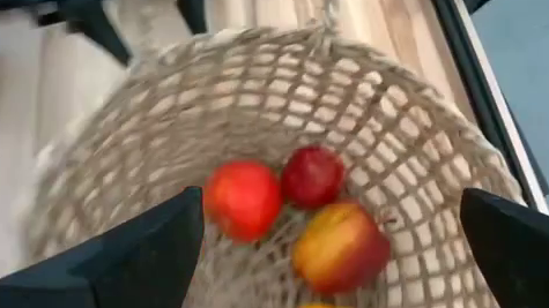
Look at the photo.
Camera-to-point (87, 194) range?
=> 30.3 cm
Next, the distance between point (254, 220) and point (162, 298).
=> 26.4 cm
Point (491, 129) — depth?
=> 39.0 cm
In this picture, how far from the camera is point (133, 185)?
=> 36.0 cm
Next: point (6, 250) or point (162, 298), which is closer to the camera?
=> Point (162, 298)
